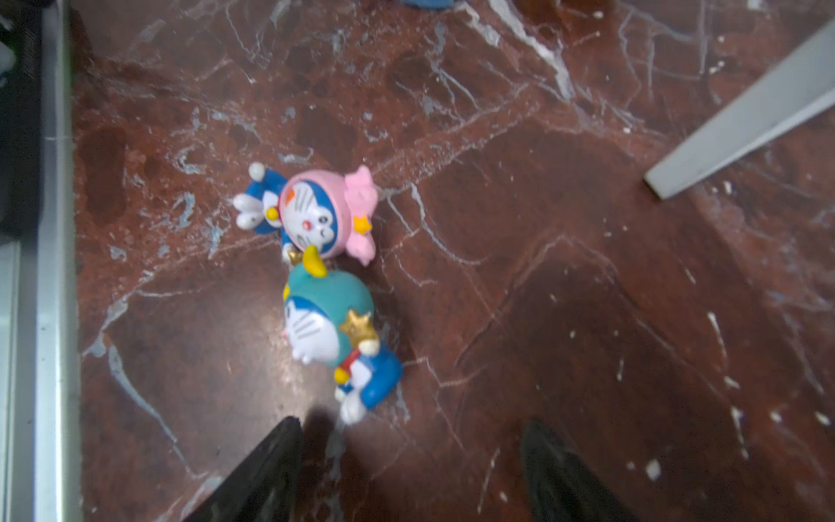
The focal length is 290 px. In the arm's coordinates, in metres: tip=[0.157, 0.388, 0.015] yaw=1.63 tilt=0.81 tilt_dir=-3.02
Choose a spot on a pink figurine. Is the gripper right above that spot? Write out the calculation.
Pink figurine: at (316, 212)
Where the gripper would land: (404, 427)
Error right in the picture ≈ -0.026 m
Error up in the picture ≈ 0.063 m
Picture right, in the arm's axes = (cos(yaw), sin(yaw)) = (cos(1.63), sin(1.63)) = (-0.059, 0.998)
Picture up, in the arm's axes = (-sin(yaw), cos(yaw)) = (-0.998, -0.059)
Move = error right * picture right + error up * picture up = -0.026 * (-0.059, 0.998) + 0.063 * (-0.998, -0.059) = (-0.061, -0.030) m
Target = tip + move = (0.157, 0.388) + (-0.061, -0.030) = (0.096, 0.358) m
Length of the move = sqrt((-0.061)^2 + (-0.030)^2) = 0.068 m
Lined up (within 0.02 m)? 0.068 >= 0.02, so no
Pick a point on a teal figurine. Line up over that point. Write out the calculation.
Teal figurine: at (330, 316)
Where the gripper would land: (404, 427)
Error right in the picture ≈ -0.019 m
Error up in the picture ≈ 0.031 m
Picture right, in the arm's axes = (cos(yaw), sin(yaw)) = (cos(1.63), sin(1.63)) = (-0.059, 0.998)
Picture up, in the arm's axes = (-sin(yaw), cos(yaw)) = (-0.998, -0.059)
Move = error right * picture right + error up * picture up = -0.019 * (-0.059, 0.998) + 0.031 * (-0.998, -0.059) = (-0.030, -0.021) m
Target = tip + move = (0.157, 0.388) + (-0.030, -0.021) = (0.127, 0.367) m
Length of the move = sqrt((-0.030)^2 + (-0.021)^2) = 0.037 m
Lined up before moving (within 0.02 m)? 0.037 >= 0.02, so no
